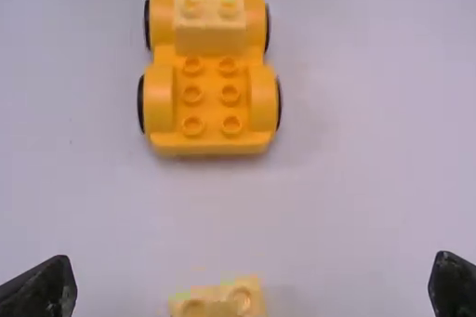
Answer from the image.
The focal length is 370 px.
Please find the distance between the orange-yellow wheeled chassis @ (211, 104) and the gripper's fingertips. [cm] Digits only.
8.4
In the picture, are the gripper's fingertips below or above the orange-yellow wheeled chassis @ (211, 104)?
below
